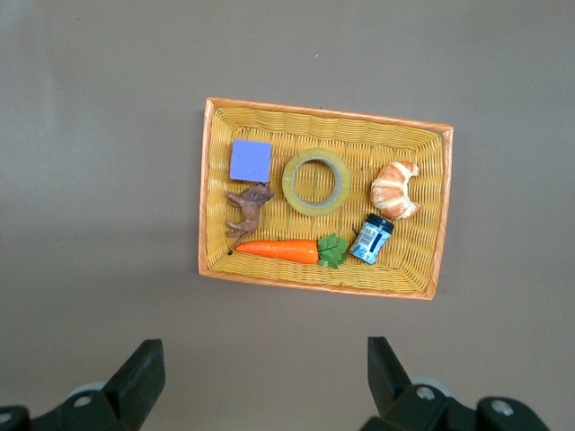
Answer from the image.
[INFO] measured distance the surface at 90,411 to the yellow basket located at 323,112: 49 centimetres
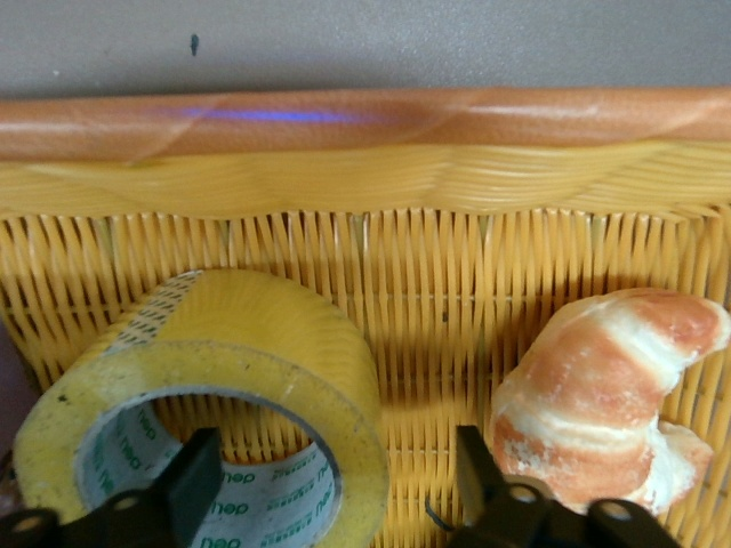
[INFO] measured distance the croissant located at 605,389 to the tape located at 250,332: 11 centimetres
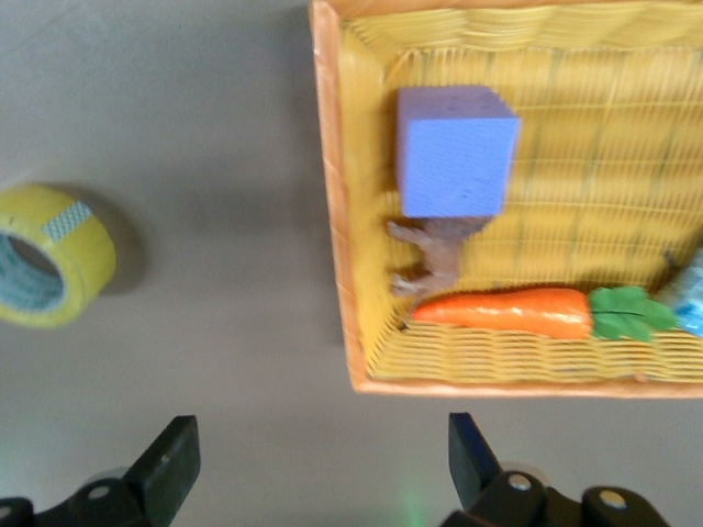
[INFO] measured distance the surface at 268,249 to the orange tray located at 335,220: 11 centimetres
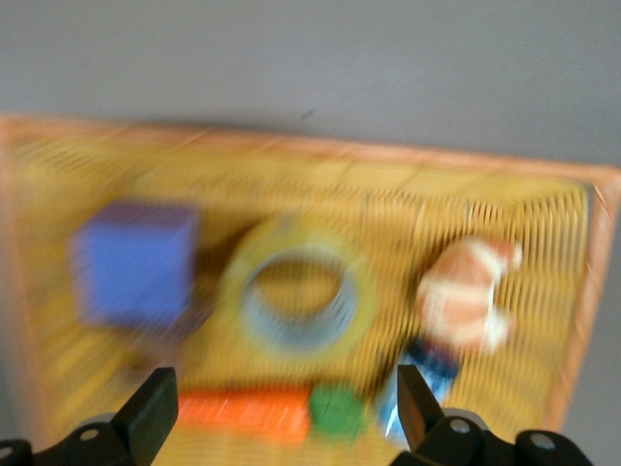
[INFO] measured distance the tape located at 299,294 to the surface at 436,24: 23 centimetres
